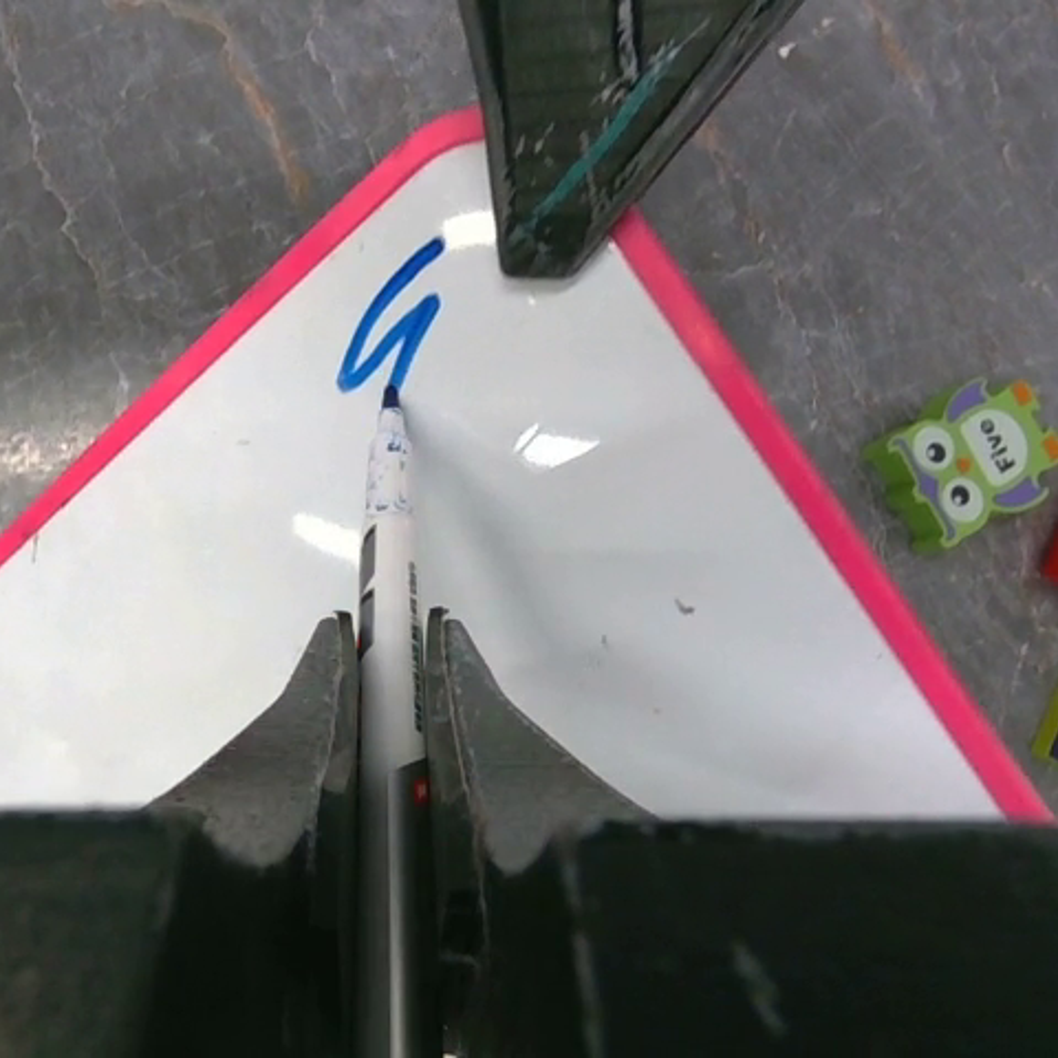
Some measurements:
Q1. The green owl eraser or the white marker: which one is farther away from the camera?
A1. green owl eraser

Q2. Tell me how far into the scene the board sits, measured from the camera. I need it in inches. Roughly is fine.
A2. 7

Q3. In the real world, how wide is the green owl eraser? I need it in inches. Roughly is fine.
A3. 3

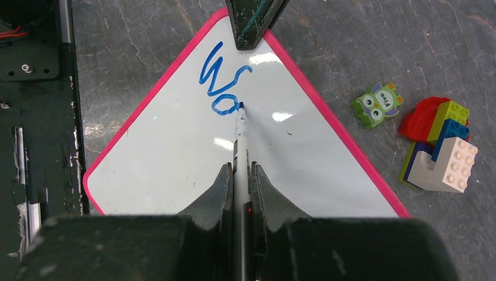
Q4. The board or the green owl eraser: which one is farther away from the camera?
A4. green owl eraser

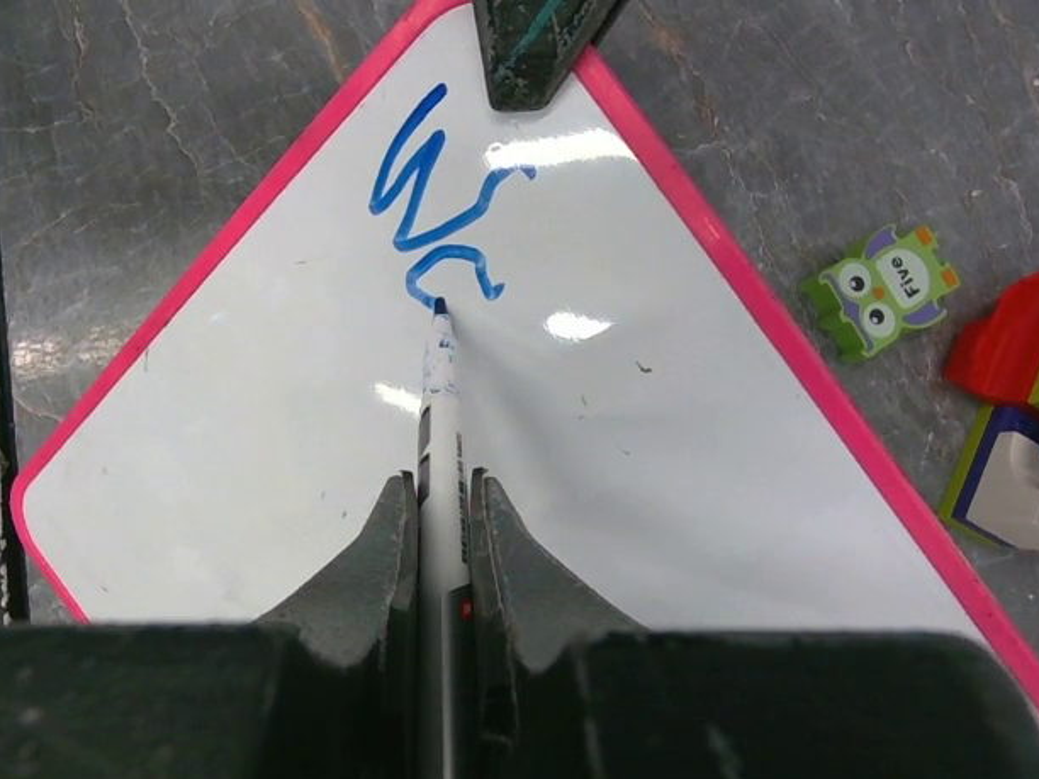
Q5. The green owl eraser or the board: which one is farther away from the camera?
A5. green owl eraser

